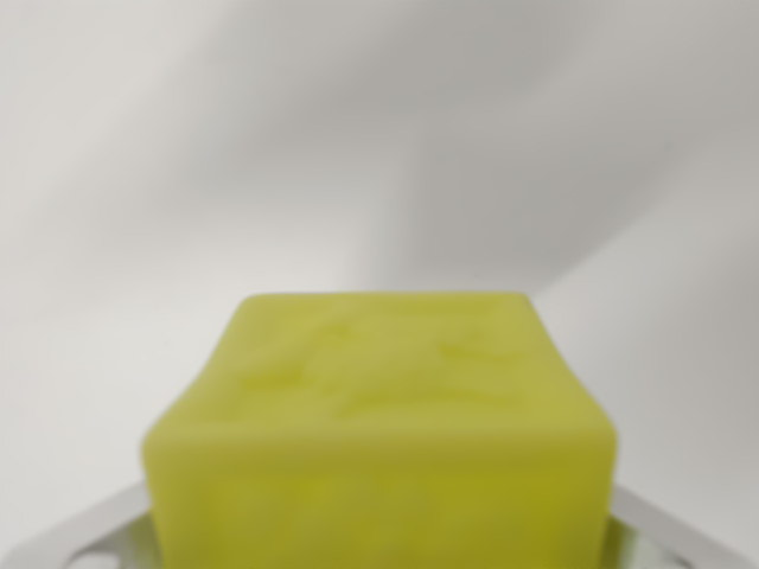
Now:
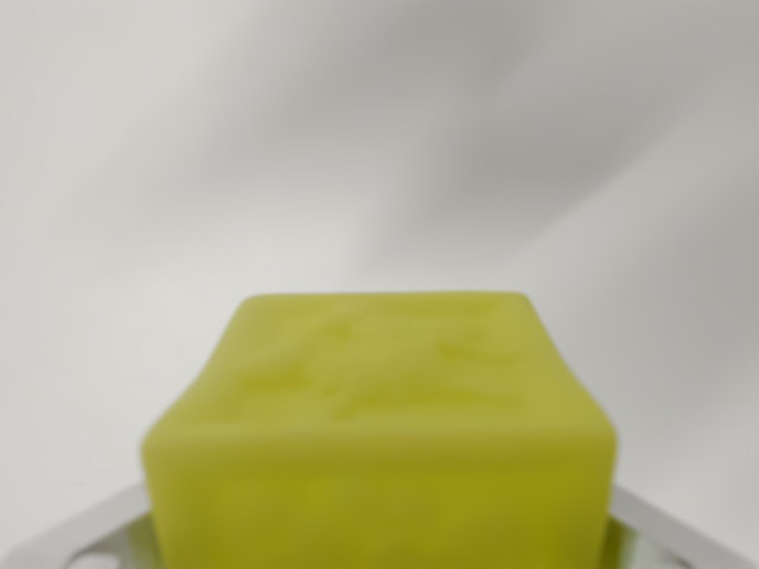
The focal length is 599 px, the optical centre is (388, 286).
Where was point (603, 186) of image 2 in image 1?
[650, 207]
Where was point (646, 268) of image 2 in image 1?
[702, 306]
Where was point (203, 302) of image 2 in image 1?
[162, 347]
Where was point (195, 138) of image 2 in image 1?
[148, 149]
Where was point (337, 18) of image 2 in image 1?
[322, 0]
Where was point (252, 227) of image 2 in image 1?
[220, 256]
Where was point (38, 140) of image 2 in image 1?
out of view
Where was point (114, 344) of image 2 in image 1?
[56, 396]
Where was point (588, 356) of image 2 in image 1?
[629, 410]
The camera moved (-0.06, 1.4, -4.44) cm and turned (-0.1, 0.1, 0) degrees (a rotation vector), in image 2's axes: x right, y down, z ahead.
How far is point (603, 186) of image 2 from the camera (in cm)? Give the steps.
In image 1: (650, 207)
Lens distortion: small
Corrected for the turn = (650, 207) rotated by (0.1, -0.1, 0) degrees = (649, 206)
Parallax in x = 649 − 603 = 46 px
Pixels from centre = 649 − 388 = 261 px
Depth = (focal length × move right − pixels from centre × move ahead) / parallax = (599 × (-0.06) − 261 × (-4.44)) / 46 = (-35.94 − (-1158.84)) / 46 = 1122.9 / 46 = 24.4 cm
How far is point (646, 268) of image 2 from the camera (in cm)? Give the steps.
In image 1: (702, 306)
Lens distortion: small
Corrected for the turn = (702, 306) rotated by (0.1, -0.1, 0) degrees = (701, 305)
Parallax in x = 701 − 646 = 55 px
Pixels from centre = 701 − 388 = 313 px
Depth = (focal length × move right − pixels from centre × move ahead) / parallax = (599 × (-0.06) − 313 × (-4.44)) / 55 = (-35.94 − (-1389.72)) / 55 = 1353.78 / 55 = 24.6 cm
